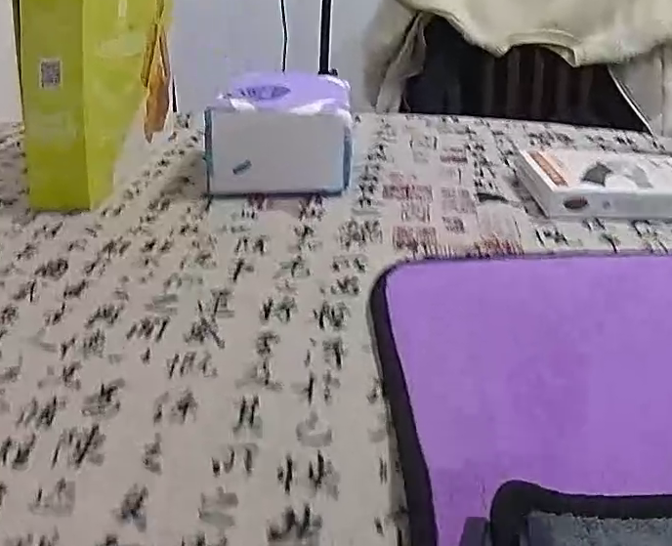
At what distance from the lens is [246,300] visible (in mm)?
365

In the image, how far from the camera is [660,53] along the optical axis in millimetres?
1311

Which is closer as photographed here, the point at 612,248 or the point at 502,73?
the point at 612,248

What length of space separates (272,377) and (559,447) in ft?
0.40

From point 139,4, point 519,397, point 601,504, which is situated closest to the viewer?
point 601,504

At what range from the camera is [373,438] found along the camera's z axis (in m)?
0.26

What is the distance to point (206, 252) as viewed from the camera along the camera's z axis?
422mm

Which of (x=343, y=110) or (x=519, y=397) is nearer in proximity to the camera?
(x=519, y=397)

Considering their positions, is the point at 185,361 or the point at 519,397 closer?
the point at 519,397

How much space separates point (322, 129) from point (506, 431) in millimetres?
285

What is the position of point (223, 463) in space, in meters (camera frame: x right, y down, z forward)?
(-0.041, 0.065, 0.250)

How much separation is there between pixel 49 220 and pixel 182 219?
10.0 centimetres

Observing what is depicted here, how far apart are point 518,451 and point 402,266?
0.16 metres

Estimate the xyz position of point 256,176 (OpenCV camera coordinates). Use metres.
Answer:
(-0.056, -0.066, 0.499)

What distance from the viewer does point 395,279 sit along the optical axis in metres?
0.37

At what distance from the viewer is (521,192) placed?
51.8 centimetres

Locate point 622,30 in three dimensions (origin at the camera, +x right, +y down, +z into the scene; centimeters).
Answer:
(53.8, -49.1, 130.5)

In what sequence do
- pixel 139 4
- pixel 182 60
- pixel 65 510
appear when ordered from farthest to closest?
pixel 182 60 → pixel 139 4 → pixel 65 510

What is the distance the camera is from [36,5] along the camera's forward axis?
437 mm

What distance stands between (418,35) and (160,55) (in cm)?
84.6

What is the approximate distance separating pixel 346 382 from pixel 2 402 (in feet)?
0.49

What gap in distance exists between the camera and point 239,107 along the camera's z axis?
1.573 feet

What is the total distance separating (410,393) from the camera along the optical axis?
0.914ft
